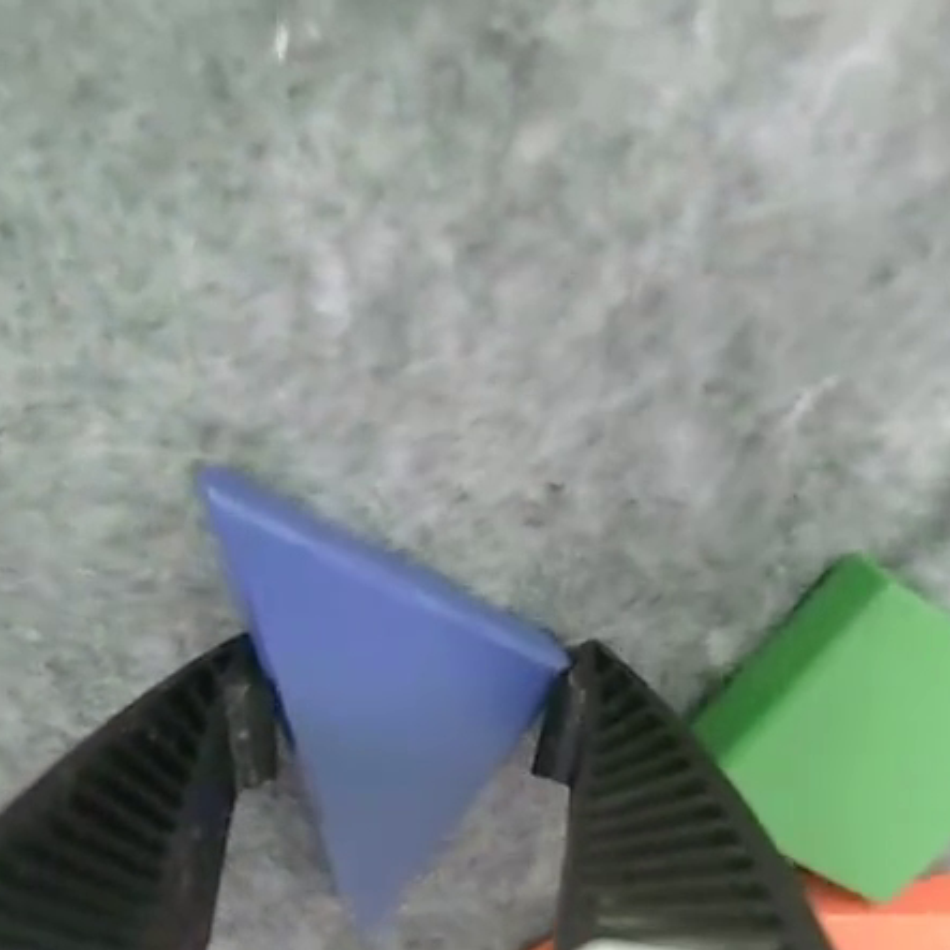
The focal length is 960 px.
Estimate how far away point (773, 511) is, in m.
0.11
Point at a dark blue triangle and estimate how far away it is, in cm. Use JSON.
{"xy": [378, 663], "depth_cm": 10.9}
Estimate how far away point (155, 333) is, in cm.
9.9
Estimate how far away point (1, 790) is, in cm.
12.2
